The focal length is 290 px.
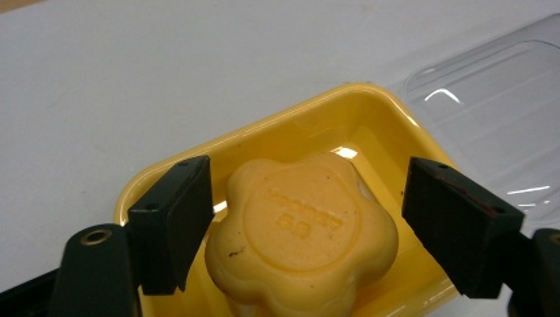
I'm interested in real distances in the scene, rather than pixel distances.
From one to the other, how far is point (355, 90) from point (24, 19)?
24.8 cm

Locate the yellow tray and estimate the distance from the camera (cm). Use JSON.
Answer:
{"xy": [311, 124], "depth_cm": 13.3}

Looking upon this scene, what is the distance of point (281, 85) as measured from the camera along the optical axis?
7.02 inches

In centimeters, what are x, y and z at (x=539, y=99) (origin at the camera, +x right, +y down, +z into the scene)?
(15.3, -3.5, 16.8)

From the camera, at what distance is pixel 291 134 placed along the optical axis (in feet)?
0.43

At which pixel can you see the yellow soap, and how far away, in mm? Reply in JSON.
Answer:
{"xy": [300, 231], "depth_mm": 93}

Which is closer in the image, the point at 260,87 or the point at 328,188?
the point at 328,188

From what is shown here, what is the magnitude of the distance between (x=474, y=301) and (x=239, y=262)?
0.09 metres

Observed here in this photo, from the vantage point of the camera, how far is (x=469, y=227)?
0.225ft

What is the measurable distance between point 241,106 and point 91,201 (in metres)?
0.09

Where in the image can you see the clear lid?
(488, 119)

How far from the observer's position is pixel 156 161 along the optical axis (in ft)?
0.51

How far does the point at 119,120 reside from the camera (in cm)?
16.9

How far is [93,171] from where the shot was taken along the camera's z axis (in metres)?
0.15

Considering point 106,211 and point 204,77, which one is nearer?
point 106,211

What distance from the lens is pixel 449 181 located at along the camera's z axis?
7.7cm

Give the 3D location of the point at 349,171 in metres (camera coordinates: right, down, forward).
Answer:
(0.025, 0.004, 0.105)

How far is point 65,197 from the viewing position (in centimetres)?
14.8

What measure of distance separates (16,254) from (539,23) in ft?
1.11
